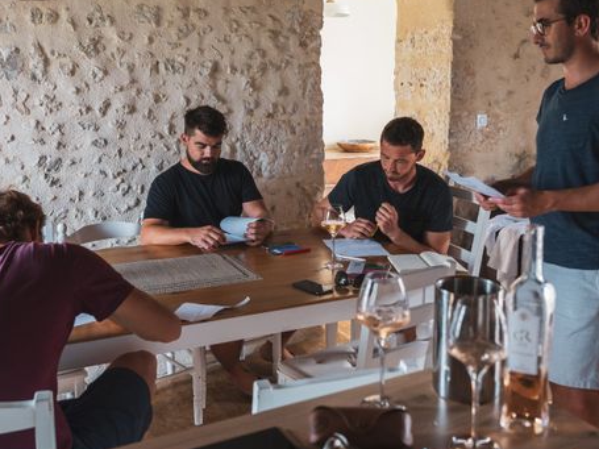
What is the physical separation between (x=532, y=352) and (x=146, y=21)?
9.01 ft

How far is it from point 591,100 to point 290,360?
4.15 feet

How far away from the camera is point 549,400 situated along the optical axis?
1.14 m

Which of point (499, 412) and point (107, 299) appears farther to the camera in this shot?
point (107, 299)

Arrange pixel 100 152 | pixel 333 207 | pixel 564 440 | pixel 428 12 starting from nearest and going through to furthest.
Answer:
1. pixel 564 440
2. pixel 333 207
3. pixel 100 152
4. pixel 428 12

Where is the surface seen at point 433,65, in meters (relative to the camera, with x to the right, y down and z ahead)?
(0.86, -1.02, 4.47)

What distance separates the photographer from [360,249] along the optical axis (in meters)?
2.66

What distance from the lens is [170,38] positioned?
3.40 meters

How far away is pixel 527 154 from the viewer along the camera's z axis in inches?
190

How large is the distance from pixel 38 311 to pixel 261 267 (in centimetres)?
97

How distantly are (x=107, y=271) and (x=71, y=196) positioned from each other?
171 cm

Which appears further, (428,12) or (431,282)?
(428,12)

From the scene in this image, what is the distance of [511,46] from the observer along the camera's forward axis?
4.55m

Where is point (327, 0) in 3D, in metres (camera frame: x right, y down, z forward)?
(0.25, -2.03, 6.35)

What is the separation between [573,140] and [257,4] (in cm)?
212

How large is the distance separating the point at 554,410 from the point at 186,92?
2.68 m

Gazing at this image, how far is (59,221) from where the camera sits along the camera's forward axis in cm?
331

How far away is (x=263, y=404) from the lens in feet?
4.32

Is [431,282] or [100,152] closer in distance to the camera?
[431,282]

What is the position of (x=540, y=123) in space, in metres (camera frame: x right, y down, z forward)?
(0.74, -0.31, 2.13)

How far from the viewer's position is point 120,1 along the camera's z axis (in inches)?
128

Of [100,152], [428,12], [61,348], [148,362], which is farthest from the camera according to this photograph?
[428,12]

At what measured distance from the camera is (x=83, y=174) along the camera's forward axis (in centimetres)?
332
